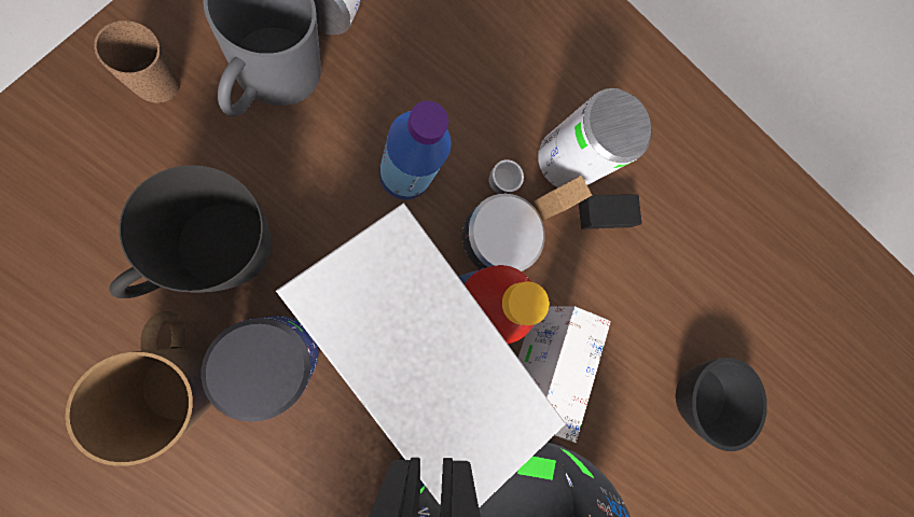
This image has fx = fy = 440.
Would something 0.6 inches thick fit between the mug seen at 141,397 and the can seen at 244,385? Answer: no
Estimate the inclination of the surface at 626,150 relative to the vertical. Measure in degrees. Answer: 90
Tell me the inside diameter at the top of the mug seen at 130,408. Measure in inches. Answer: 2.8
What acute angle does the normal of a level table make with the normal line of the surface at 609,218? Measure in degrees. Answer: 0
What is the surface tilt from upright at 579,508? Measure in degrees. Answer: 3
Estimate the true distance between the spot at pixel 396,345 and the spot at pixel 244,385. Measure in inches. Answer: 6.5
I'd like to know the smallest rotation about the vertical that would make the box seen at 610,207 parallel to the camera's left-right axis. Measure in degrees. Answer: 4
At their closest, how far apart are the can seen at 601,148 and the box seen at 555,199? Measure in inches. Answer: 0.2
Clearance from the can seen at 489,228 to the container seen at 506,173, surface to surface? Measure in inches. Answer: 0.2
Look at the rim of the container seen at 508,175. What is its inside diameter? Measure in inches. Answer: 1.2
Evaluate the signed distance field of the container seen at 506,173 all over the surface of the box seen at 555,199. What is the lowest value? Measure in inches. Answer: 0.9
